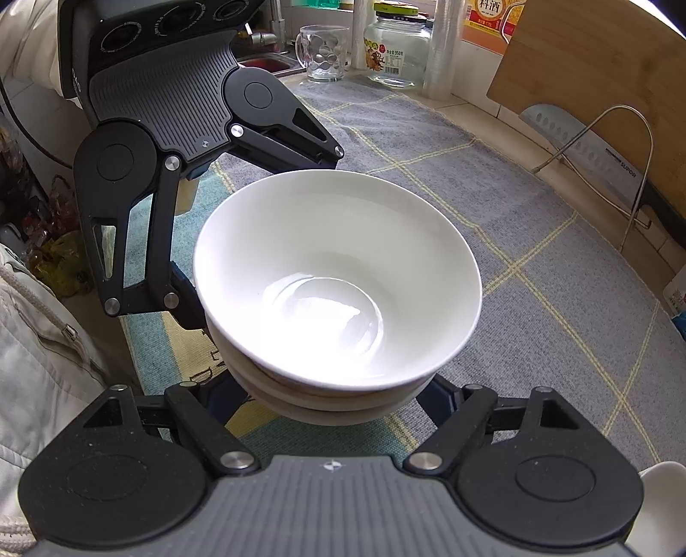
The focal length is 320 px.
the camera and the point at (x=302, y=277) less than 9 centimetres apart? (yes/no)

No

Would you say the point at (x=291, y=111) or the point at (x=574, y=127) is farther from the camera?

The point at (x=574, y=127)

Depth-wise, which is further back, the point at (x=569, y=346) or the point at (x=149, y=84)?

The point at (x=569, y=346)

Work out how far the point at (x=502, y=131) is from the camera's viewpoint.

About 37.6 centimetres

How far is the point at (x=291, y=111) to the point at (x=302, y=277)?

About 9.9 centimetres

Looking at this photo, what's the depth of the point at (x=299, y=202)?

About 14.0 centimetres

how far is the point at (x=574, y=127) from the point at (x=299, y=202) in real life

About 34.6 centimetres

